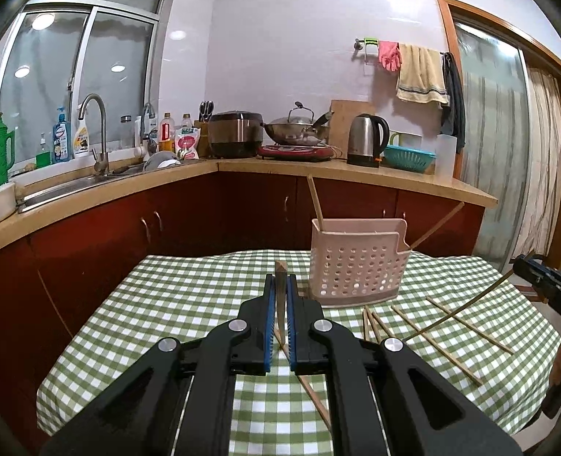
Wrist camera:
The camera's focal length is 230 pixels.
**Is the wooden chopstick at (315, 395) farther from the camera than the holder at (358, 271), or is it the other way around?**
The more distant is the holder.

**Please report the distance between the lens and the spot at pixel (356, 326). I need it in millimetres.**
Estimated at 330 mm.

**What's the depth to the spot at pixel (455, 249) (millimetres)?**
660 mm or so.

